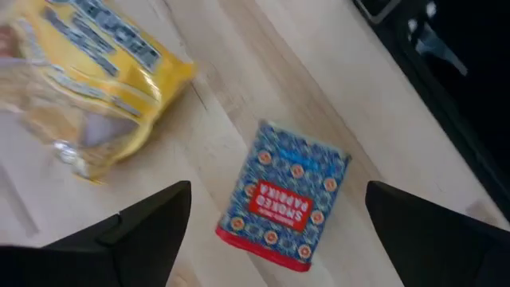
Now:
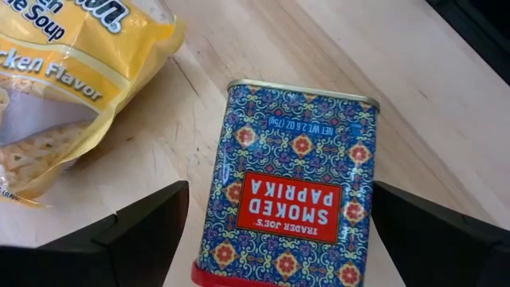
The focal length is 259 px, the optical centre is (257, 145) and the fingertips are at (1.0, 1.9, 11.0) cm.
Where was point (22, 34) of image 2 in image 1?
[91, 71]
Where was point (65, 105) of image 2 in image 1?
[119, 121]
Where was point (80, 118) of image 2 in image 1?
[128, 128]
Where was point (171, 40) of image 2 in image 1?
[189, 75]
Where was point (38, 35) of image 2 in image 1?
[101, 72]
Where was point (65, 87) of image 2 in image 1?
[119, 109]
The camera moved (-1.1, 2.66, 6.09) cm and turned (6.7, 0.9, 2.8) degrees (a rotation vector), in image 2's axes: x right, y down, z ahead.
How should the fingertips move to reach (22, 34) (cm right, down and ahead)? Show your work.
Same point in image 1: (91, 71)
Lens distortion: small
With the camera's turn undone = (91, 71) rotated by (-6.7, -0.9, -2.8) degrees = (87, 110)
Disparity in y = 110 − 34 = 76 px
Pixels from centre = 110 − 145 = -35 px
Depth = (focal length × move down − pixels from centre × move ahead) / disparity = (259 × 2.66 − (-35) × 6.09) / 76 = (688.94 − (-213.15)) / 76 = 902.09 / 76 = 11.9 cm
Right of the camera = (x − centre x) × depth / focal length = (22 − 257) × 11.9 / 259 = -10.8 cm
Down from the camera = (y − centre y) × depth / focal length = (34 − 145) × 11.9 / 259 = -5.1 cm
From the fingertips = (right, down, depth) − fingertips = (-10.8, -5.1, 11.9) − (1.0, 1.9, 11.0) = (-11.8, -7.0, 0.9) cm
Between the fingers? no
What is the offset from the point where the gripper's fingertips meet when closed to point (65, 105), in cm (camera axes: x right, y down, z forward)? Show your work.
Same point in image 1: (119, 121)
Lens distortion: small
With the camera's turn undone = (119, 121) rotated by (-6.7, -0.9, -2.8) degrees = (114, 158)
Disparity in y = 158 − 105 = 53 px
Pixels from centre = 158 − 145 = 13 px
Depth = (focal length × move down − pixels from centre × move ahead) / disparity = (259 × 2.66 − 13 × 6.09) / 53 = (688.94 − 79.17) / 53 = 609.77 / 53 = 11.5 cm
Right of the camera = (x − centre x) × depth / focal length = (65 − 257) × 11.5 / 259 = -8.5 cm
Down from the camera = (y − centre y) × depth / focal length = (105 − 145) × 11.5 / 259 = -1.8 cm
From the fingertips = (right, down, depth) − fingertips = (-8.5, -1.8, 11.5) − (1.0, 1.9, 11.0) = (-9.5, -3.7, 0.5) cm
Between the fingers? no
